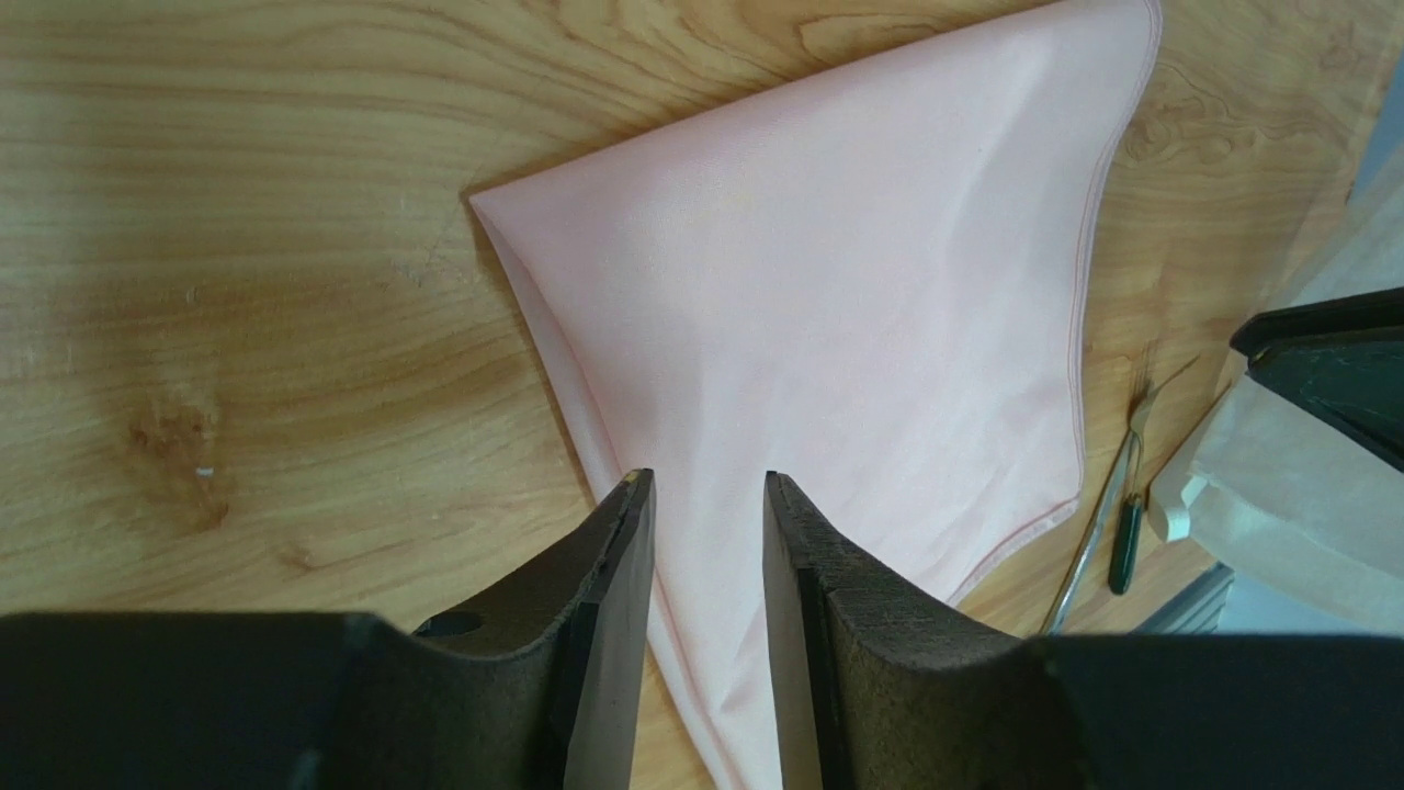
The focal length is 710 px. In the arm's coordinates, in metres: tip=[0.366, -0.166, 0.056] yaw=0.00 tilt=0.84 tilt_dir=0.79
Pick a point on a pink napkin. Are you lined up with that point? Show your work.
Pink napkin: pixel (796, 270)
Going straight down, the gripper lands at: (596, 428)
Gap right in the picture ~ 0.067 m
Gap up in the picture ~ 0.036 m
Picture right, in the arm's axes = (cos(yaw), sin(yaw)) = (cos(0.00), sin(0.00)) = (1.000, 0.000)
Picture up, in the arm's axes = (-sin(yaw), cos(yaw)) = (0.000, 1.000)
Move = gap right * picture right + gap up * picture up = 0.067 * (1.000, 0.000) + 0.036 * (0.000, 1.000) = (0.067, 0.036) m
Target = tip + move = (0.366, -0.166) + (0.067, 0.036) = (0.433, -0.130) m
Distance to move = sqrt(0.067**2 + 0.036**2) = 0.076 m
Lined up (within 0.02 m)? 0.076 >= 0.02, so no
